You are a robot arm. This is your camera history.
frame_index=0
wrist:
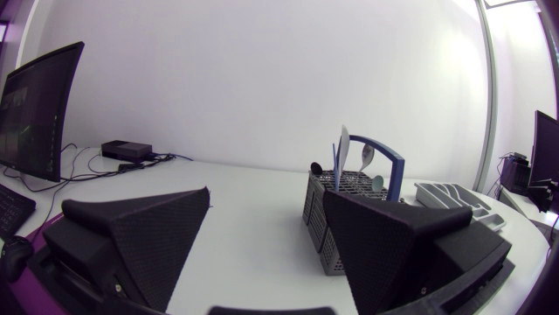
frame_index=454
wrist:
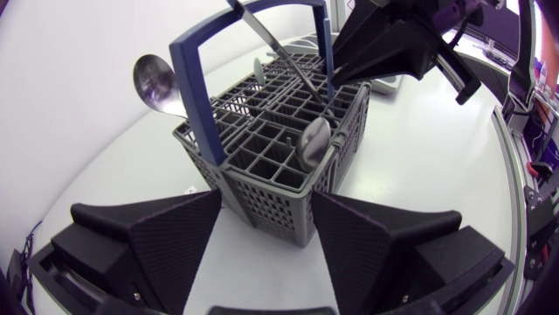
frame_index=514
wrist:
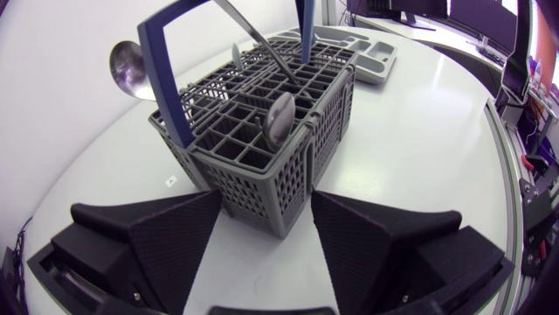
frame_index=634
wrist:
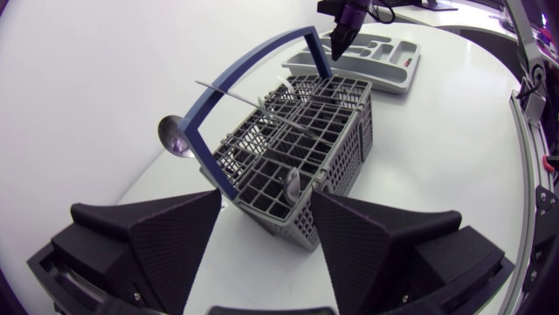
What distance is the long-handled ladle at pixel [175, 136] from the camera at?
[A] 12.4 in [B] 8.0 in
B
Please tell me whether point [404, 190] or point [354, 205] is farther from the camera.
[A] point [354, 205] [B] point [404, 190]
B
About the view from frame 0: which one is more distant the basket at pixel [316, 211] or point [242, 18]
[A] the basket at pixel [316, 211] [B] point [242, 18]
B
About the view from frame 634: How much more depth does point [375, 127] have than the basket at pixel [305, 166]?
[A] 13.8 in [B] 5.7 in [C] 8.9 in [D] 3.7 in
B
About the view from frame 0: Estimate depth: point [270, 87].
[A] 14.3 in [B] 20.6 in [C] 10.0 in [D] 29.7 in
D
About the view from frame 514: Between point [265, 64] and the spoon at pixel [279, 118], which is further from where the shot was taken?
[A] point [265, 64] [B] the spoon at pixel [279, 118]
A
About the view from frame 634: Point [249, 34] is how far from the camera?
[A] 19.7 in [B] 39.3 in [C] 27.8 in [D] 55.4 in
C
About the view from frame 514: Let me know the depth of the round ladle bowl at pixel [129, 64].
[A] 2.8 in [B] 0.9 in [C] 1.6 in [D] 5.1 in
D
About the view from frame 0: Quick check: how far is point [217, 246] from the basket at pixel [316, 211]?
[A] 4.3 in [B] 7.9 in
B
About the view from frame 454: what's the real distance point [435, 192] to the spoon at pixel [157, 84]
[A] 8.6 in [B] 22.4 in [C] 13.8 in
C
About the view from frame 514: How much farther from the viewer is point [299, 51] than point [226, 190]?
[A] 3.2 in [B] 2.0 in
A
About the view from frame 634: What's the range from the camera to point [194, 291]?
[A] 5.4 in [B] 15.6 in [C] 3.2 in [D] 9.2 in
D
